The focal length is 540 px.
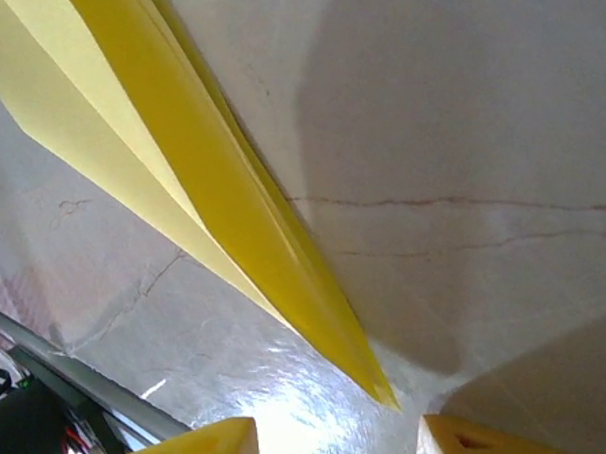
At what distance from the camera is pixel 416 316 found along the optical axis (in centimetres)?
7.9

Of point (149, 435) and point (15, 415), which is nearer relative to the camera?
point (149, 435)

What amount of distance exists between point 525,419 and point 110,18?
8.9 centimetres

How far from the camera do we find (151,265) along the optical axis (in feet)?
0.48

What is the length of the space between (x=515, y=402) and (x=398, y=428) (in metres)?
0.03

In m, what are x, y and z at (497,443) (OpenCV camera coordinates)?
(0.028, 0.031, 0.075)

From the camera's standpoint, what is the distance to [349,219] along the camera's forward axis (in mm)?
79

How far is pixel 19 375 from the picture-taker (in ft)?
1.54

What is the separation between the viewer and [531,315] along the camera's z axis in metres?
0.06

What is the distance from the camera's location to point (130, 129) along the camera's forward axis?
10.1 centimetres

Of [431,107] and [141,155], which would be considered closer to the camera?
[431,107]

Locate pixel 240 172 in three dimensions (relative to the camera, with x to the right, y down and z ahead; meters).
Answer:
(-0.010, -0.009, 0.089)

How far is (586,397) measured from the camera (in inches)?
2.48

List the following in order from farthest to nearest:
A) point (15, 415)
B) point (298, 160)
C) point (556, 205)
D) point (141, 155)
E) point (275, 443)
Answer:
point (15, 415) → point (275, 443) → point (141, 155) → point (298, 160) → point (556, 205)

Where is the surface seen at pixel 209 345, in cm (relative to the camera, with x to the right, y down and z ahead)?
(-2.5, 3.2, 14.4)

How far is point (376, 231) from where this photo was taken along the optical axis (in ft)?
0.25

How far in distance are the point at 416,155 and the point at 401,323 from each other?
0.095 ft

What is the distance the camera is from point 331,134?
0.241ft

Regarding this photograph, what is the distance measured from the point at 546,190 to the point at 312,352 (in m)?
0.06

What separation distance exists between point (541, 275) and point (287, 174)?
0.134 feet

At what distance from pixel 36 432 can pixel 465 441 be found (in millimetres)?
378

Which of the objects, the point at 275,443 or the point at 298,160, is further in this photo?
the point at 275,443

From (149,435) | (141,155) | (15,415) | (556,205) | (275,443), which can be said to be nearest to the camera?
(556,205)
